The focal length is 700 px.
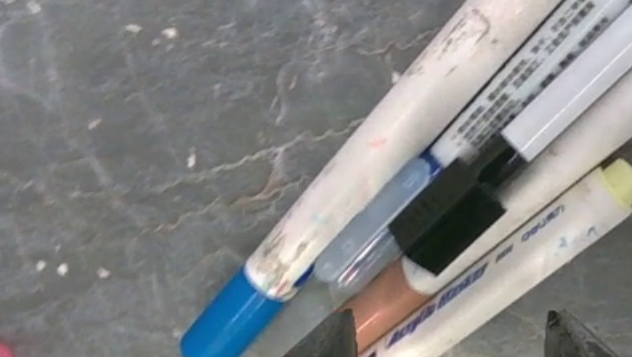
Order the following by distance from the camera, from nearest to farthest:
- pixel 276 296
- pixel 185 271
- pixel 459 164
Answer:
pixel 459 164 < pixel 276 296 < pixel 185 271

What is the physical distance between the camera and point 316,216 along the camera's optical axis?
167 millimetres

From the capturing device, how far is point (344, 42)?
0.567ft

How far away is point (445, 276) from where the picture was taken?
0.522 ft

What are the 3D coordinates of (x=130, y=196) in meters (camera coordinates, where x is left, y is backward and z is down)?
(0.049, -0.204, 0.005)

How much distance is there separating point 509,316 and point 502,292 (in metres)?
0.013

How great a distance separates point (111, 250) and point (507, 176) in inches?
4.64

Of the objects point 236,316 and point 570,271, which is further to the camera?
point 236,316

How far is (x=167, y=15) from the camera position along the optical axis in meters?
0.191

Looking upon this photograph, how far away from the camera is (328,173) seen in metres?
0.167

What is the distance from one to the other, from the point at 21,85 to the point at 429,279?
0.126m

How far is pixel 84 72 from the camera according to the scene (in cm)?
20.3

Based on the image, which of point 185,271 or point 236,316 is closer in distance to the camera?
point 236,316

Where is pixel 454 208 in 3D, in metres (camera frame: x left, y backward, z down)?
(-0.030, -0.148, 0.007)

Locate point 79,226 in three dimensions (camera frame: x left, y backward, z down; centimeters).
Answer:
(6.5, -21.2, 1.4)

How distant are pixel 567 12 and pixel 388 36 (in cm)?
4.4

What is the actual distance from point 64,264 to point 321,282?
7.9 centimetres

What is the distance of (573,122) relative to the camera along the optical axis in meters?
0.144

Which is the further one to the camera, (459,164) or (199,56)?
(199,56)

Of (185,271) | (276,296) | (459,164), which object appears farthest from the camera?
(185,271)

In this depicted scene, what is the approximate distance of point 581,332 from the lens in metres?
0.121

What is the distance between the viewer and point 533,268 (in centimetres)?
15.2
